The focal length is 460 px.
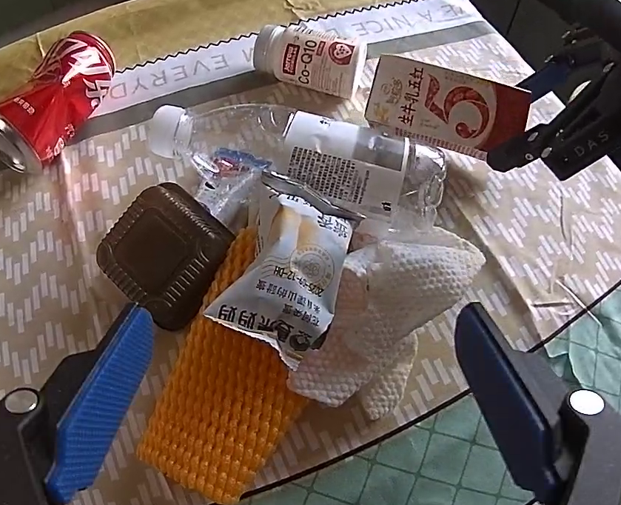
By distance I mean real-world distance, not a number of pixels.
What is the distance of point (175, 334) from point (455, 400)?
162 millimetres

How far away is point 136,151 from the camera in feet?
1.01

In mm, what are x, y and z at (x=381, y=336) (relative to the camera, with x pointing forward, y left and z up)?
(208, -33, -39)

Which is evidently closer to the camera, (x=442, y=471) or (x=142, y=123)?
(x=442, y=471)

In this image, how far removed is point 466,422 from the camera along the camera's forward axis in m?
0.23

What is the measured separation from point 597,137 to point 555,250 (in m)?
0.12

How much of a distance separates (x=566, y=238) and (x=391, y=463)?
7.80 inches

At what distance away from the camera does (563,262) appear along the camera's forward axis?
0.930 ft

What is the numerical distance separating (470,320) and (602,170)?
0.31 metres

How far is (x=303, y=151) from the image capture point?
0.755ft

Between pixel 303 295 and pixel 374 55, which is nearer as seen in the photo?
pixel 303 295

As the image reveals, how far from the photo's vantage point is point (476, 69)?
37.1 cm

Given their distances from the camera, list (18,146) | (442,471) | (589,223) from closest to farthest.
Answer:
1. (442,471)
2. (18,146)
3. (589,223)

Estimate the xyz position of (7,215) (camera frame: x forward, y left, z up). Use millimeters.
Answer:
(275, 217, 20)

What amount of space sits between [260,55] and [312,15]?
11.0 cm

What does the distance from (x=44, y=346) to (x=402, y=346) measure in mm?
204

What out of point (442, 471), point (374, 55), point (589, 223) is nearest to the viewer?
point (442, 471)

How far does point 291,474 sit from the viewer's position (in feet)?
0.72

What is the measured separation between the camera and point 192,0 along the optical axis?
0.37 m

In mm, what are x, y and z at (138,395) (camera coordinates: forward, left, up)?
(228, 92, -80)

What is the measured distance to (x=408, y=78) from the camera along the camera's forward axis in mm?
286

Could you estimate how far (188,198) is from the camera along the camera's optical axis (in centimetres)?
24.9
